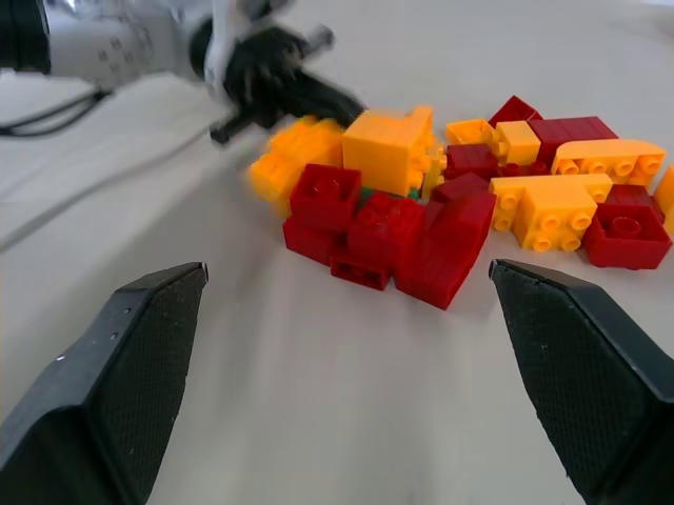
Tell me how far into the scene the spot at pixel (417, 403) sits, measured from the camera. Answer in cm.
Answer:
17.4 centimetres
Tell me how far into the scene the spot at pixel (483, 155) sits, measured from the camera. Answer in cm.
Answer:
26.1 centimetres
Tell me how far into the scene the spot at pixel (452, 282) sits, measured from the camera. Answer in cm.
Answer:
20.0 centimetres
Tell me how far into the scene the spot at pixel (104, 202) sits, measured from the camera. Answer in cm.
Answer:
29.2 centimetres
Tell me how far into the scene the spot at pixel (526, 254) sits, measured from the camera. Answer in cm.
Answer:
22.9 centimetres
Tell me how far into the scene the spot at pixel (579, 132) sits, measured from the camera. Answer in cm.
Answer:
25.0 centimetres
